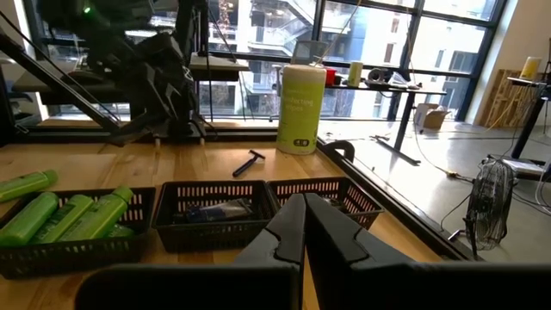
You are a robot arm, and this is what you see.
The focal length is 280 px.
Tell me how far into the scene the green bottles near (73, 218) sits, measured from the camera.
1. 0.15 meters
2. 0.07 meters
3. 0.33 meters
3.
I'd like to know the width of the can near (301, 109).
1. 0.18 meters
2. 0.05 meters
3. 0.34 meters
4. 0.10 meters
4.
Please tell me the depth of the razor near (248, 162) as seen from the camera.
1. 0.41 meters
2. 0.62 meters
3. 0.27 meters
4. 0.18 meters
2.
Estimate depth: the can near (301, 109).
1. 0.66 meters
2. 1.07 meters
1.
Guess the length of the can near (301, 109).
1. 0.06 meters
2. 0.14 meters
3. 0.22 meters
4. 0.09 meters
3.
